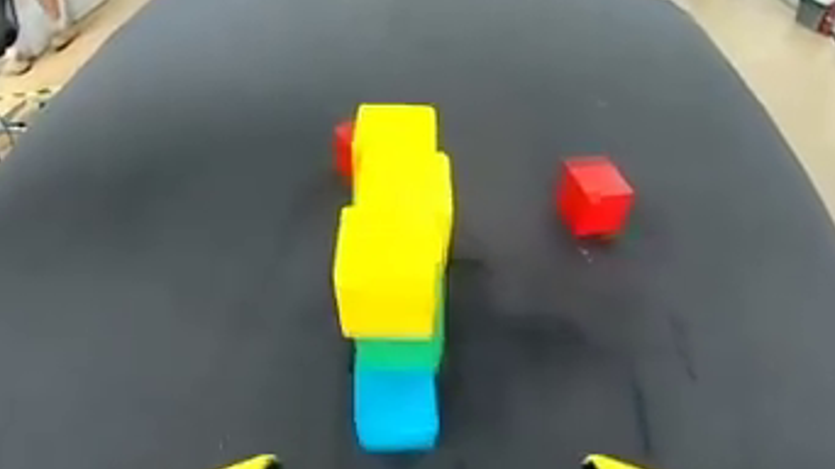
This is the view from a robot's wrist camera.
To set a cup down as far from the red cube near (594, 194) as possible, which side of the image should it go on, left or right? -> left
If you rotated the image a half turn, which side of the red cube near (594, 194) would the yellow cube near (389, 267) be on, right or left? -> right
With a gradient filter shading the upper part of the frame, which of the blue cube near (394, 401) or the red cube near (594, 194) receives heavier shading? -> the red cube
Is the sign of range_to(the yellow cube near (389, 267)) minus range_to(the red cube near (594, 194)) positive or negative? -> negative
